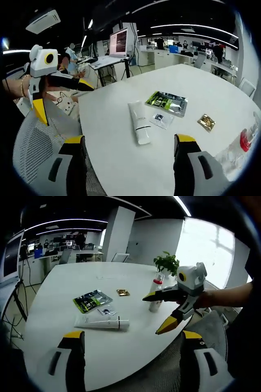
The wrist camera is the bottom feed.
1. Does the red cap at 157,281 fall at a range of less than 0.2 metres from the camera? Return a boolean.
false
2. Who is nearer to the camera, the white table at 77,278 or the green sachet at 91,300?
the green sachet
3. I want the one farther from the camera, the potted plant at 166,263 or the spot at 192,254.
the spot at 192,254
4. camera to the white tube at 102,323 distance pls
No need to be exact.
0.25 metres
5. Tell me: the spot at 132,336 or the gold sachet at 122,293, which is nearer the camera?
the spot at 132,336
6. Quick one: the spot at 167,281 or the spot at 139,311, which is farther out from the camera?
the spot at 167,281
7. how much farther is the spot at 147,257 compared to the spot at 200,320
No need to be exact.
2.80 metres
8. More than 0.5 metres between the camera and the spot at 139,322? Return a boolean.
false
